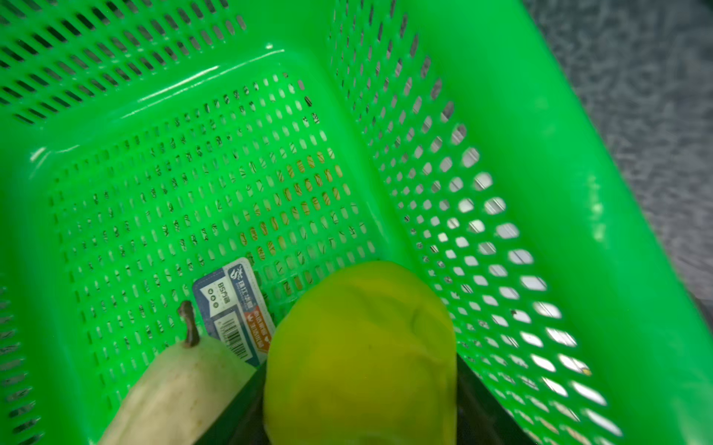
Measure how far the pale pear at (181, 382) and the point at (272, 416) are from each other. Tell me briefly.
Close to 4.5 cm.

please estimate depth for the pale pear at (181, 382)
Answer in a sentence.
The camera is 8.7 cm from the pale pear at (181, 382).

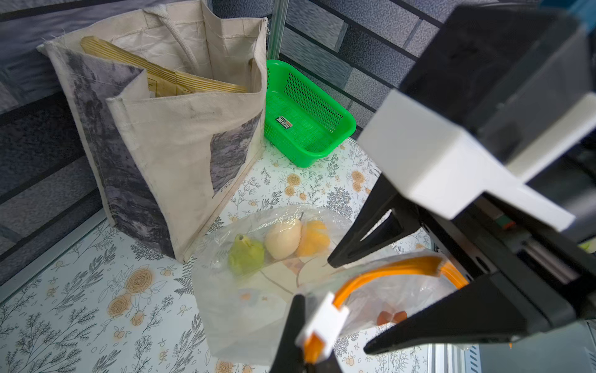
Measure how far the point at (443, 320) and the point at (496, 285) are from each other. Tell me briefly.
Close to 2.9 cm.

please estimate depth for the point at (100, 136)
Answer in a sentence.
The camera is 28.5 cm from the point at (100, 136).

